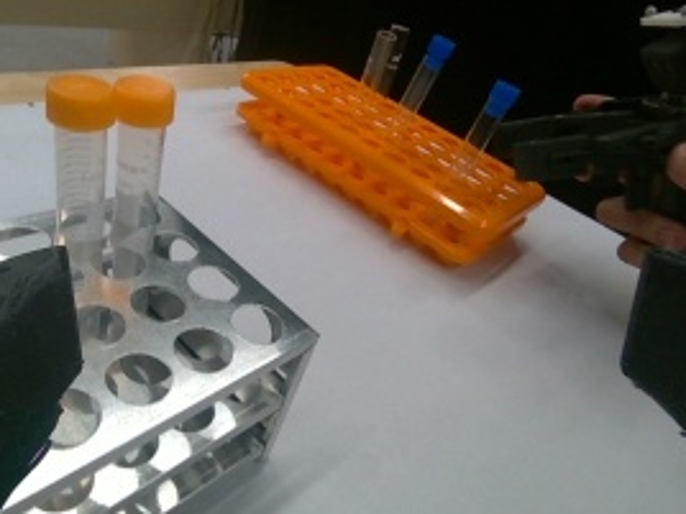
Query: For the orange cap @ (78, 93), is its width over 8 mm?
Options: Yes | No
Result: Yes
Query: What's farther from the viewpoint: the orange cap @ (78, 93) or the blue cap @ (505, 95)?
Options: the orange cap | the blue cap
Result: the blue cap
